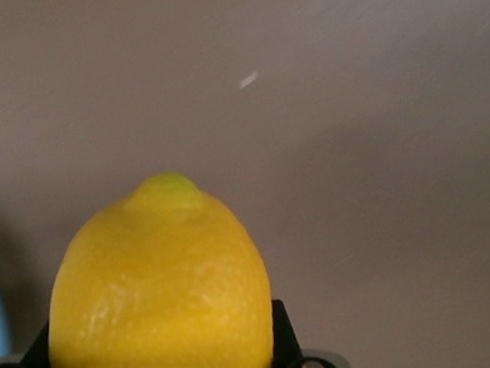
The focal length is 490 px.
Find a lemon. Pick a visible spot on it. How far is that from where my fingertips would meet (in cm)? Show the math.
Where the fingertips would meet: pixel (170, 322), depth: about 16.4 cm
Lemon: pixel (161, 337), depth: about 10.9 cm
Ahead = object depth - fingertip depth = 10.9 - 16.4 = -5.5 cm
Right of the fingertips: about 0.2 cm
Down from the fingertips: about -1.7 cm
Total distance = sqrt(ahead^2 + right^2 + down^2) = sqrt((-5.5)^2 + 0.2^2 + (-1.7)^2) = 5.8 cm
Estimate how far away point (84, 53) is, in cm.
27.3
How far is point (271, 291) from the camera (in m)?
0.283
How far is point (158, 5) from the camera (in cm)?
27.0
